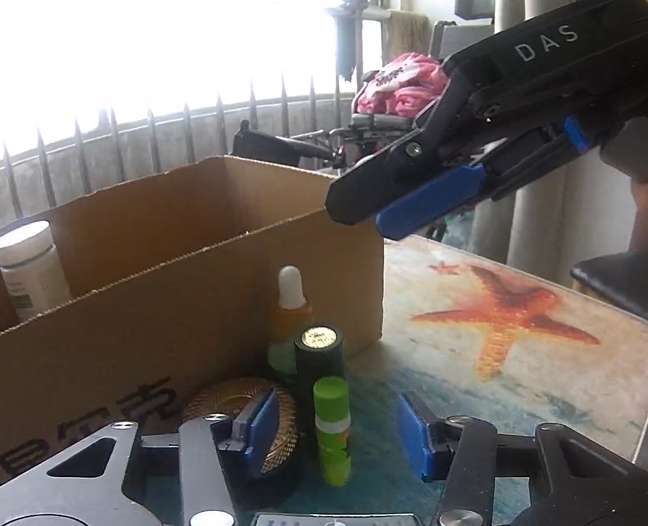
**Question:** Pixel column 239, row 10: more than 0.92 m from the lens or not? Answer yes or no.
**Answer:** yes

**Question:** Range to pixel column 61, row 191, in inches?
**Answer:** Somewhere near 53.8 in.

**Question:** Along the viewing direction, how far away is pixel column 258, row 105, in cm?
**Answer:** I'd estimate 170.8 cm.

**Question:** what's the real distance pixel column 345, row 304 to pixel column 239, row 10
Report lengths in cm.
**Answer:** My estimate is 168.4 cm.

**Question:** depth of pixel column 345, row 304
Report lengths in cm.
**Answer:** It's roughly 25.8 cm from the lens.

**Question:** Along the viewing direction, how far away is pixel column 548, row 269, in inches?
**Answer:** It's about 43.4 in away.

